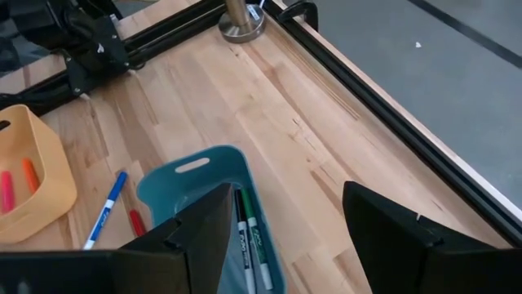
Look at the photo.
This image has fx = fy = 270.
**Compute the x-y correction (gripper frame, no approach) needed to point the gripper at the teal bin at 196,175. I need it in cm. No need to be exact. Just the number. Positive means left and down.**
11, 11

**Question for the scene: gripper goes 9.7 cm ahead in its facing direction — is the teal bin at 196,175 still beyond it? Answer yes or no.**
Yes

